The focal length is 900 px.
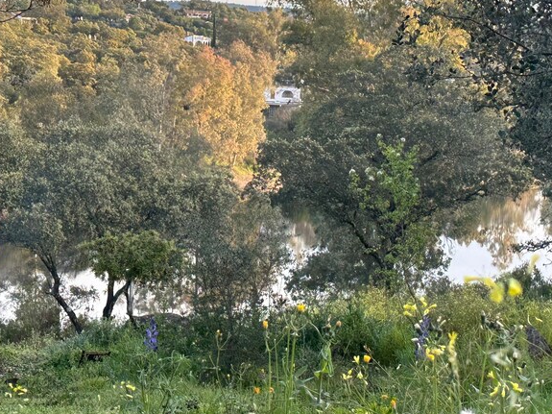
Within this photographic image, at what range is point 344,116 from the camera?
65.7 ft

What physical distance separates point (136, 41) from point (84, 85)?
603cm

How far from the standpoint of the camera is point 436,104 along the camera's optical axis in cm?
1792

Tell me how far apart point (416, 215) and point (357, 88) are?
3.73 meters

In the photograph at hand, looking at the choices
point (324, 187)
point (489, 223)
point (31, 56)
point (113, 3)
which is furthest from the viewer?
point (113, 3)

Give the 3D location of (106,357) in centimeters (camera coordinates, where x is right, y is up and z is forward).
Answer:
(-207, -185, 1142)

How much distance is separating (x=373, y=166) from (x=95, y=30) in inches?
1137

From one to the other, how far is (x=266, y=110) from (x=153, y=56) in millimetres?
5522

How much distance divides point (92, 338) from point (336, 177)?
20.5ft

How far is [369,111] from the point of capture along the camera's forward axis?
19.0 m

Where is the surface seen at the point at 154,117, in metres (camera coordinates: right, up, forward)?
(-4.41, 3.28, 33.32)

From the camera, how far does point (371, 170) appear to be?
14.8 metres

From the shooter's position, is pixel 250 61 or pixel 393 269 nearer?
pixel 393 269

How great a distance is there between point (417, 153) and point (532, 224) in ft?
34.5

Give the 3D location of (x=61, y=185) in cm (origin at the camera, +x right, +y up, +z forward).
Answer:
(-450, 46, 1959)

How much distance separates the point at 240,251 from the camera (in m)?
14.3

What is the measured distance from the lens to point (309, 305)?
1019cm

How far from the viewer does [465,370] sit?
5.53 m

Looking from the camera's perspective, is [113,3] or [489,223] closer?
[489,223]

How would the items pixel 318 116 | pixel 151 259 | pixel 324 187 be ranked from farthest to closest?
pixel 318 116 → pixel 324 187 → pixel 151 259

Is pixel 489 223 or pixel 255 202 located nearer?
pixel 255 202

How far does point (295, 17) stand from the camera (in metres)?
29.3

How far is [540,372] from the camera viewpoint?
15.6 feet
